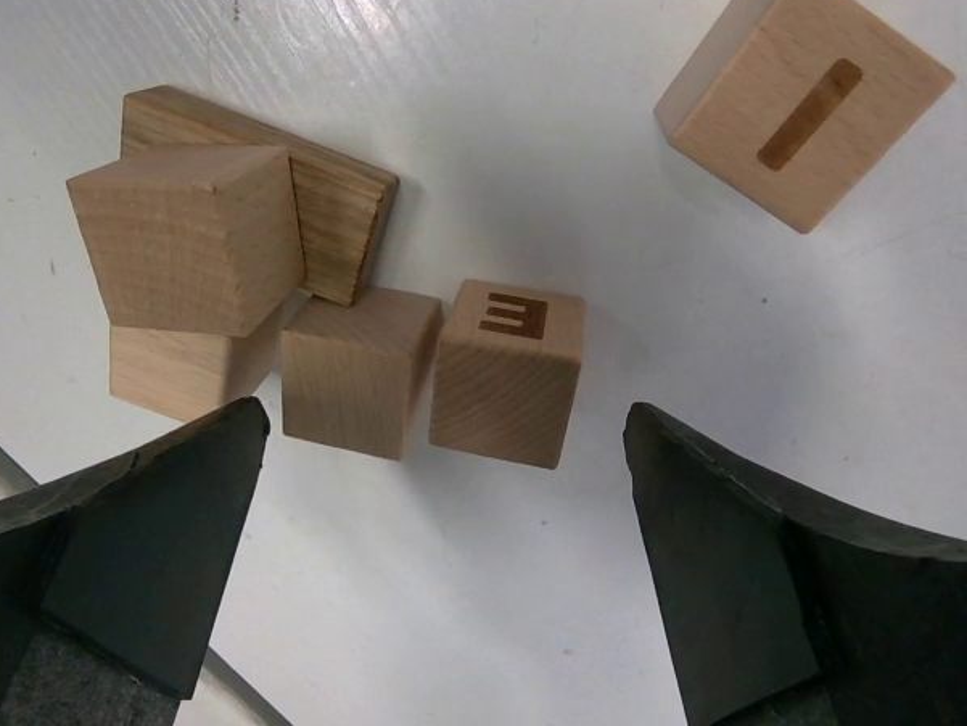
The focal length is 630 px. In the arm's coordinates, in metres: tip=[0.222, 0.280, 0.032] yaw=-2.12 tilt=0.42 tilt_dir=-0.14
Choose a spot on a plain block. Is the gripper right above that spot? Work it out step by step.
Plain block: pixel (359, 372)
Going straight down, the gripper lands at: (442, 414)
Offset right in the image ~ -0.017 m
Offset up in the image ~ 0.014 m
Image right, in the arm's axes = (cos(yaw), sin(yaw)) = (cos(-2.12), sin(-2.12)) = (-0.522, -0.853)
Image up, in the arm's axes = (-sin(yaw), cos(yaw)) = (0.853, -0.522)
Move = offset right * image right + offset up * image up = -0.017 * (-0.522, -0.853) + 0.014 * (0.853, -0.522) = (0.021, 0.007) m
New position = tip + move = (0.222, 0.280) + (0.021, 0.007) = (0.243, 0.287) m
Distance to move = sqrt(0.021**2 + 0.007**2) = 0.022 m
Lined up (within 0.02 m)? 0.022 >= 0.02, so no
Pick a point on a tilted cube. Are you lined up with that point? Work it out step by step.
Tilted cube: pixel (187, 239)
Going straight down, the gripper lands at: (442, 414)
Offset right in the image ~ -0.041 m
Offset up in the image ~ 0.049 m
Image right, in the arm's axes = (cos(yaw), sin(yaw)) = (cos(-2.12), sin(-2.12)) = (-0.522, -0.853)
Image up, in the arm's axes = (-sin(yaw), cos(yaw)) = (0.853, -0.522)
Move = offset right * image right + offset up * image up = -0.041 * (-0.522, -0.853) + 0.049 * (0.853, -0.522) = (0.063, 0.009) m
New position = tip + move = (0.222, 0.280) + (0.063, 0.009) = (0.285, 0.289) m
Distance to move = sqrt(0.063**2 + 0.009**2) = 0.064 m
Lined up (within 0.02 m)? 0.064 >= 0.02, so no
